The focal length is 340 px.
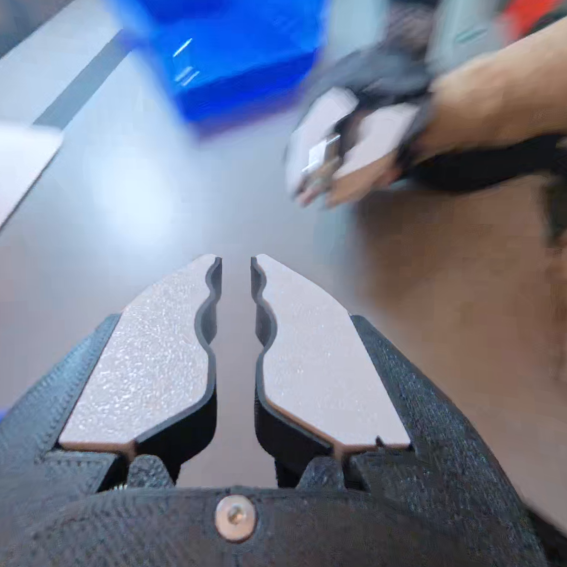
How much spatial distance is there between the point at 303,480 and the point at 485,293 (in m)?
0.329

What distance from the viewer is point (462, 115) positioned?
1.165 feet

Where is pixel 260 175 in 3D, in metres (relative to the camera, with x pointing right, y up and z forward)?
(-0.030, 0.124, 0.393)

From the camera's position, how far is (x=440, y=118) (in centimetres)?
35.2

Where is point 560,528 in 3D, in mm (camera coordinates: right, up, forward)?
(161, -145, 230)

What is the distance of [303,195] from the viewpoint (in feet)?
0.875

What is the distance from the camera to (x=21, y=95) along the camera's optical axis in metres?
0.439

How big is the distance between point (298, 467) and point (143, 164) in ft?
1.313

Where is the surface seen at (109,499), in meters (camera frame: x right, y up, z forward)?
(-0.026, -0.032, 0.049)

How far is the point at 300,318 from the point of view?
9.6cm

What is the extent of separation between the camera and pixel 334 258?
1.122 feet

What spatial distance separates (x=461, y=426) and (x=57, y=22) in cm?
81.1

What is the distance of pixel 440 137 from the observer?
1.181 feet

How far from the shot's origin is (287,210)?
0.369 metres

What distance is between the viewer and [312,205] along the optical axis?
375 mm

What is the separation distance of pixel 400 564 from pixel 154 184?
394 mm
